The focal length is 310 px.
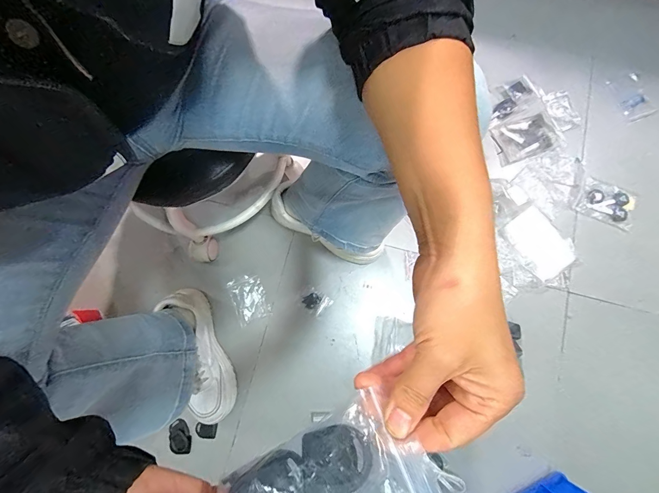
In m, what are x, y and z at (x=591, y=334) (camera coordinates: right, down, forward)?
(0.541, 0.182, 0.642)

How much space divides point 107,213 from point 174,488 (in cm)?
29.9

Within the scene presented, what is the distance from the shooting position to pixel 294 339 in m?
0.635

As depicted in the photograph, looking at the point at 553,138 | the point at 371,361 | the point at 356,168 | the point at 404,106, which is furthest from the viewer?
the point at 553,138

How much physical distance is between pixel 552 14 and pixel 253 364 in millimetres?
1245

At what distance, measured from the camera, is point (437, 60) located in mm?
189

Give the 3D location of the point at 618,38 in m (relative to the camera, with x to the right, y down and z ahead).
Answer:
(0.732, -0.527, 0.790)

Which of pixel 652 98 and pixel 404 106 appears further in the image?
pixel 652 98

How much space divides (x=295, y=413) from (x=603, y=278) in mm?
751

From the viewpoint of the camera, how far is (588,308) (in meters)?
0.647

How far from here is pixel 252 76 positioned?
31.6 cm

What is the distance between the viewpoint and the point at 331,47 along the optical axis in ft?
0.890

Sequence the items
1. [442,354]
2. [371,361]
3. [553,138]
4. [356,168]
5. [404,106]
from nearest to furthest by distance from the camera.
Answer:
[442,354]
[404,106]
[356,168]
[371,361]
[553,138]

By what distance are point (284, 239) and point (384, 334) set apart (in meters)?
0.286

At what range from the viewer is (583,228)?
0.698 meters

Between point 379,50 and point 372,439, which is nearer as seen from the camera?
point 372,439

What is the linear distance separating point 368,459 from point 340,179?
0.916 feet

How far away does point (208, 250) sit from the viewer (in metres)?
0.627

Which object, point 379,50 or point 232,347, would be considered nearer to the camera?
point 379,50

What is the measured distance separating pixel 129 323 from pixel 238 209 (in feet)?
1.106

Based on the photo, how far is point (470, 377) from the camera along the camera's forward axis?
16.0 centimetres

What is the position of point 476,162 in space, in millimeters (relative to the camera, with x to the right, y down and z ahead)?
(85, -49, 181)

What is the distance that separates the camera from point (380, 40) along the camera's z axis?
201mm
